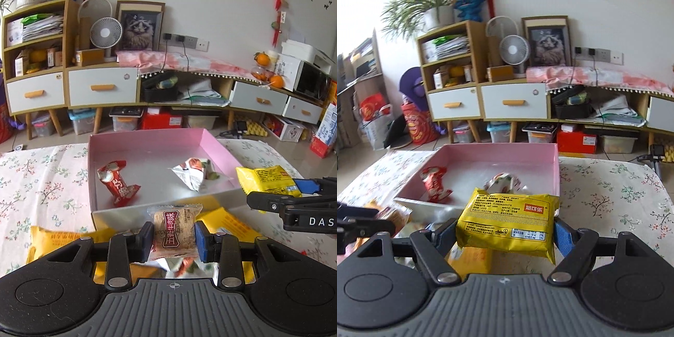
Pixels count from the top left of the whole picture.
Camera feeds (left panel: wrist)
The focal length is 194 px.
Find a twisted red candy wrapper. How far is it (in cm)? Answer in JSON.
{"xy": [117, 184], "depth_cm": 26.4}
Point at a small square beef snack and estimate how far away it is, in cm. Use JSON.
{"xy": [174, 231], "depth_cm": 13.5}
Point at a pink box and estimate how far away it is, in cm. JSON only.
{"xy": [211, 145], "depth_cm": 40.6}
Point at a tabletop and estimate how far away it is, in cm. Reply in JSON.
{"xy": [32, 181], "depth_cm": 29.0}
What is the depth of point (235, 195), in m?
0.286
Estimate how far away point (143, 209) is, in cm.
23.2
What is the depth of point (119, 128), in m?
1.085
